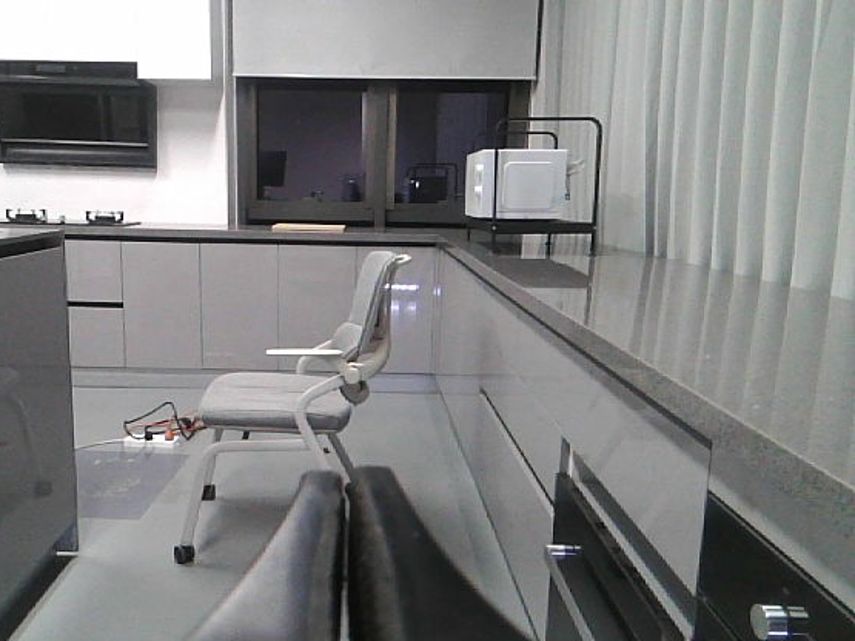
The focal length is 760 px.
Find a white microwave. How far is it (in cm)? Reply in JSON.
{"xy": [527, 188], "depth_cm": 271.4}
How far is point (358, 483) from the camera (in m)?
0.11
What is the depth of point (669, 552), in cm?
90.6
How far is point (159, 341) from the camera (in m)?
3.95
